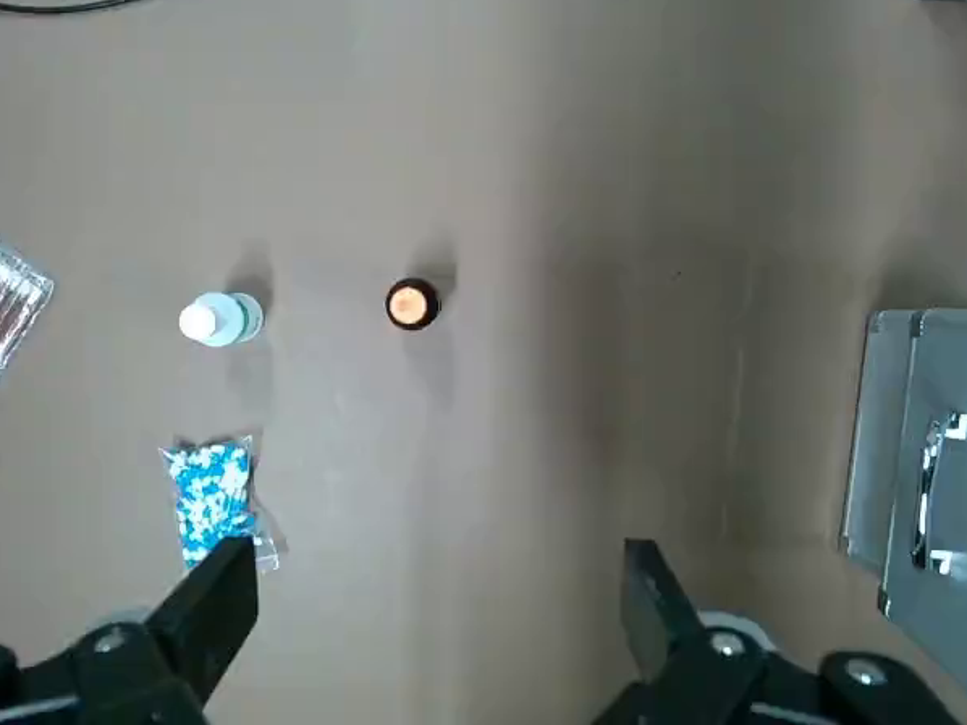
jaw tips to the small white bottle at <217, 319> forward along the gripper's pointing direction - 35.7 cm
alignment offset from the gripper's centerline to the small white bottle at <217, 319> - Left by 20.9 cm and up by 2.6 cm
